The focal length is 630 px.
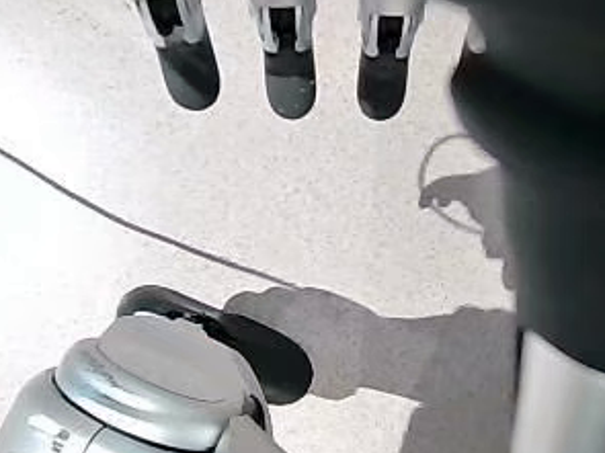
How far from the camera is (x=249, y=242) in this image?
0.616 metres

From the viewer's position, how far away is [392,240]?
644 mm

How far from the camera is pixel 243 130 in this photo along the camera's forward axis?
622 millimetres

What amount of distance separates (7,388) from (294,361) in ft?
0.847

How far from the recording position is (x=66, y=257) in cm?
57.7

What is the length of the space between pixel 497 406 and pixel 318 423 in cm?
19.6

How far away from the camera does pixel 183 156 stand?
0.607 m

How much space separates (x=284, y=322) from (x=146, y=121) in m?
0.231

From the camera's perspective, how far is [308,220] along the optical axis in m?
0.630

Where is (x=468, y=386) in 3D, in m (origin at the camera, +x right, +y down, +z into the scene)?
(0.177, 0.170, 0.649)

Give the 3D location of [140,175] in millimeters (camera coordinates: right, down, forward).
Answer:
(-151, -47, 598)

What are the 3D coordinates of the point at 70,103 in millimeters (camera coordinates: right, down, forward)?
(-208, -109, 586)

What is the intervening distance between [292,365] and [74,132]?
0.295 meters

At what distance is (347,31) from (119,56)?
0.221 metres

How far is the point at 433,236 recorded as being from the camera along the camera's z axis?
65.3 centimetres

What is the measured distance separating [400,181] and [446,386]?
22.2 centimetres

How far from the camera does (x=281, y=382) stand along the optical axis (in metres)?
0.597

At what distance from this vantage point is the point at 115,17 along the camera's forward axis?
59.6cm
